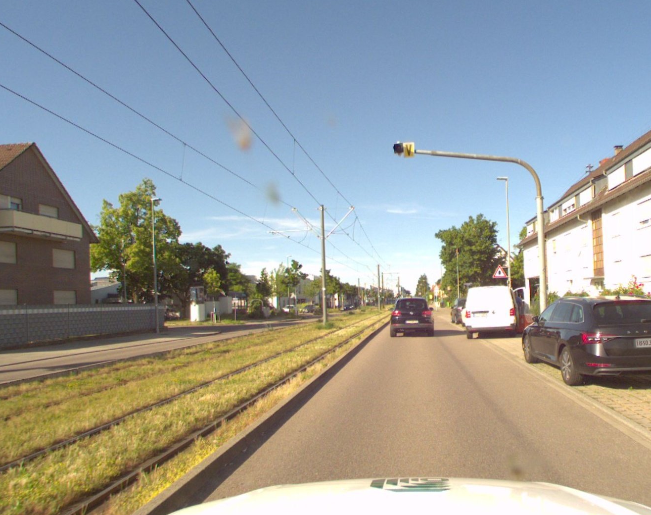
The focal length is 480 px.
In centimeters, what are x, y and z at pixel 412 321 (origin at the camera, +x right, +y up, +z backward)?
(360, -250, -1873)

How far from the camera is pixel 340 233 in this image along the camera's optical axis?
94.5 ft

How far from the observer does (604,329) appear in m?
6.60

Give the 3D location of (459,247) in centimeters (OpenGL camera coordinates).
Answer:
(1777, 126, -6062)

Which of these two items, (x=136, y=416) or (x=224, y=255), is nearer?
(x=136, y=416)

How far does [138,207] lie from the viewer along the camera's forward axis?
51455mm

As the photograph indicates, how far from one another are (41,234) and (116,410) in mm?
28616

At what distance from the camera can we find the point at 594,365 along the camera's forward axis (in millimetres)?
6579

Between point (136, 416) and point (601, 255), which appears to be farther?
point (601, 255)

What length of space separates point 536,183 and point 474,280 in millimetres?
55364

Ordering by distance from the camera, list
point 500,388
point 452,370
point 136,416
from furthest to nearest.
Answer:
point 452,370, point 500,388, point 136,416

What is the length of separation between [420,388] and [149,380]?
19.3ft

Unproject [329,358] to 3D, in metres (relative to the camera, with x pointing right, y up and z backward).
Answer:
(0.20, -2.64, -12.59)

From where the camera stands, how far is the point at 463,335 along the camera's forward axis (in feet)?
61.3

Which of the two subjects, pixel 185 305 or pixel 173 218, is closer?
pixel 173 218

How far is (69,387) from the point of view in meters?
10.2

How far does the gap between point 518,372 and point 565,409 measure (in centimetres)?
312

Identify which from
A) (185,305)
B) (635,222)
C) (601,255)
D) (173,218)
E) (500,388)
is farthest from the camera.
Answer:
(185,305)

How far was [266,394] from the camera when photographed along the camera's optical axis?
7.81m

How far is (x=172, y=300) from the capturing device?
6370 centimetres

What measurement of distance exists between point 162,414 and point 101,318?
2377 cm

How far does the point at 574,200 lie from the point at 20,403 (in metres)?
34.7

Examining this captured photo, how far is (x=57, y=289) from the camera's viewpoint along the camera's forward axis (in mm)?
34898
